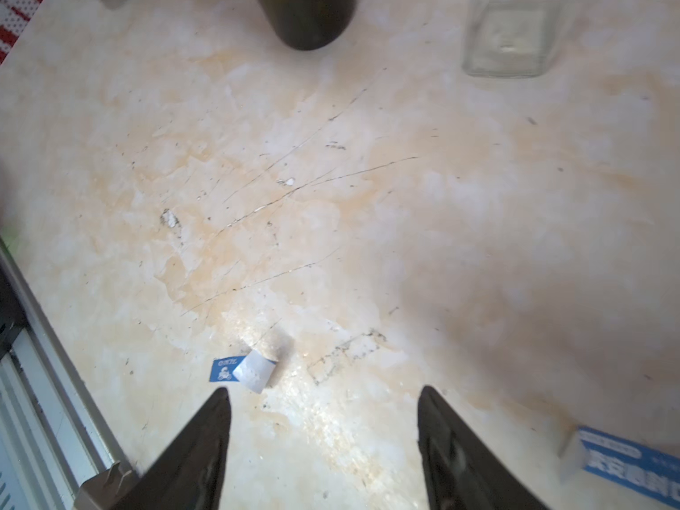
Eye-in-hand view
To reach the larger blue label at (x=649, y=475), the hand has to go right.
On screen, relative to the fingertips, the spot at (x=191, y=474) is lower.
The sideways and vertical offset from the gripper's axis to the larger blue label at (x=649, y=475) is 161 mm to the right and 76 mm down.
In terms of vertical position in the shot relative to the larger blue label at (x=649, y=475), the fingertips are further up.
